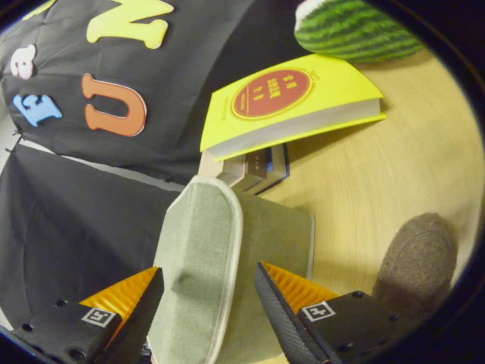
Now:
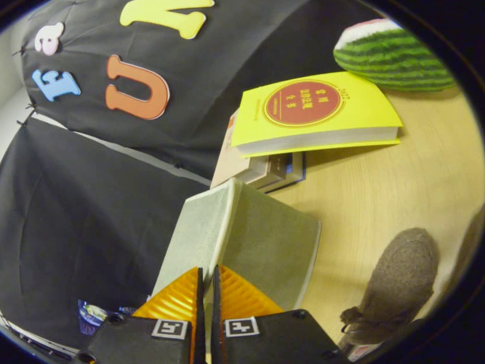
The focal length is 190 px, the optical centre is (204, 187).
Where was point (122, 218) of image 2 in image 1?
[119, 238]
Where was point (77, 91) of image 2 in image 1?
[58, 114]
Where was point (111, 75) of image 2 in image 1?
[87, 94]
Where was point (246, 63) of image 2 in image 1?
[214, 65]
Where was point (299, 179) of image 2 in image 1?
[284, 177]
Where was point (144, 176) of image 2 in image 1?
[135, 194]
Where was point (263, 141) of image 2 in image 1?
[233, 139]
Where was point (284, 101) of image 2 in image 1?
[251, 95]
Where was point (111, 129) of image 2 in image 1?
[96, 150]
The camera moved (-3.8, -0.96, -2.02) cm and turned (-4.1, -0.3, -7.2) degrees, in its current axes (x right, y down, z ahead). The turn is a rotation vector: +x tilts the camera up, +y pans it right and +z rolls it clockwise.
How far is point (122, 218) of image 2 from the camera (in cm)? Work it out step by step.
Same point in image 1: (119, 238)
Lens distortion: too large to triangulate
Depth ~ 96.2 cm
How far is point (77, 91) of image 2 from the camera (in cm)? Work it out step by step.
Same point in image 1: (58, 114)
Lens distortion: too large to triangulate
Depth ~ 67.9 cm
